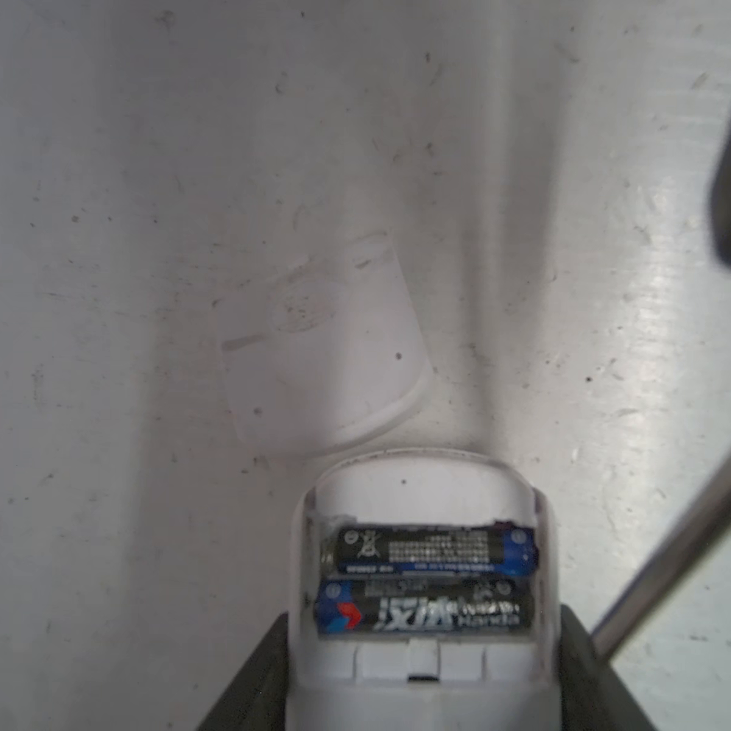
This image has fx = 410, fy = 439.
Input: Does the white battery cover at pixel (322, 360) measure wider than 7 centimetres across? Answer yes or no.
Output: no
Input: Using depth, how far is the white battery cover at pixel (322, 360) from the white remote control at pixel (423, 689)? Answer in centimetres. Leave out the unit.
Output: 6.6
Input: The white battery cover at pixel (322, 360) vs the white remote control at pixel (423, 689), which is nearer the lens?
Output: white remote control
